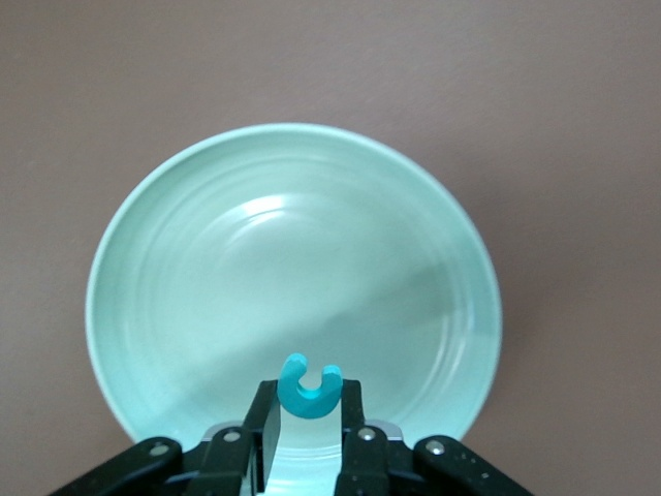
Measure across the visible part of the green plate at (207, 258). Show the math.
Real size ~ 19.0 cm
Edge pixels: (86, 289), (495, 281)
Apparent size = sqrt((495 - 86)**2 + (289 - 281)**2) = 409 px
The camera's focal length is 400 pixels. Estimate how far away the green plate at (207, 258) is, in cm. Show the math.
Distance from the camera = focal length * real size / apparent size = 400 * 19.0 / 409 = 18.6 cm
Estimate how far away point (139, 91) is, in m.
0.195
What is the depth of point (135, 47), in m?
0.191
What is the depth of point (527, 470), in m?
0.226
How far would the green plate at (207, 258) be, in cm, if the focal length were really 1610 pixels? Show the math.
Distance from the camera = focal length * real size / apparent size = 1610 * 19.0 / 409 = 74.8 cm
